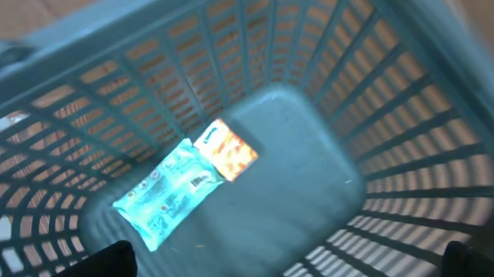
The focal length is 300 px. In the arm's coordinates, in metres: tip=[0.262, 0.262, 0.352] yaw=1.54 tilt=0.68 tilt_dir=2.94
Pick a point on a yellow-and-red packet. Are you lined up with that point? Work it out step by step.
Yellow-and-red packet: pixel (220, 145)
Where the gripper would land if lowered straight down: (249, 225)
Gap right in the picture ~ -0.042 m
Gap up in the picture ~ 0.105 m
Picture right, in the arm's axes = (cos(yaw), sin(yaw)) = (cos(1.54), sin(1.54)) = (0.031, 1.000)
Picture up, in the arm's axes = (-sin(yaw), cos(yaw)) = (-1.000, 0.031)
Move = gap right * picture right + gap up * picture up = -0.042 * (0.031, 1.000) + 0.105 * (-1.000, 0.031) = (-0.106, -0.039) m
Target = tip + move = (0.262, 0.262) + (-0.106, -0.039) = (0.156, 0.223) m
Distance to move = sqrt((-0.106)**2 + (-0.039)**2) = 0.113 m
Lined up (within 0.02 m)? 0.113 >= 0.02, so no
